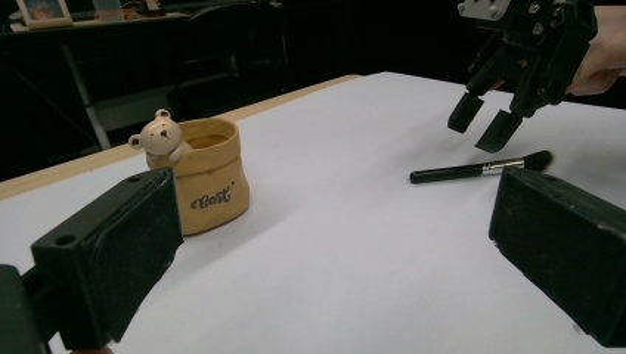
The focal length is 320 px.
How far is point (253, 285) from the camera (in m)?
0.227
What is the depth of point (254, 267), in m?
0.241
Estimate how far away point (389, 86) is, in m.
0.623
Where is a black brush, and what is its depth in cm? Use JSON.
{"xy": [538, 160], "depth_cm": 32.7}
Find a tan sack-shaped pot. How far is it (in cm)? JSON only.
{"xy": [211, 182], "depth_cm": 25.6}
